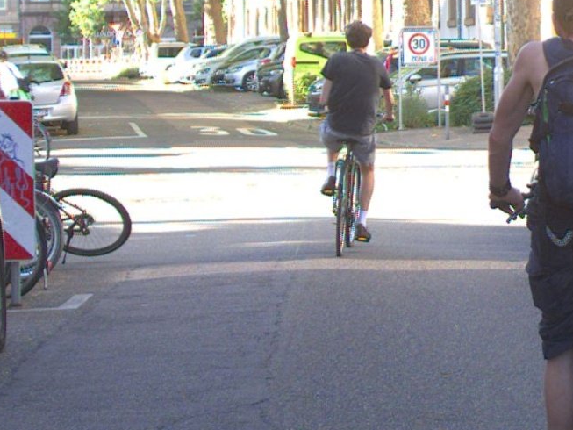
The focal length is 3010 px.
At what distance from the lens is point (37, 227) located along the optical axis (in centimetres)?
1882

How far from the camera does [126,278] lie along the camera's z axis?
71.1ft

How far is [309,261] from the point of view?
74.1ft

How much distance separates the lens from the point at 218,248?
961 inches

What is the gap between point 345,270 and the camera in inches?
841

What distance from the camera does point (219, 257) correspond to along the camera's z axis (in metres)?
23.4

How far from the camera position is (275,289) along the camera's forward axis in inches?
772

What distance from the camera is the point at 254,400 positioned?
1326cm
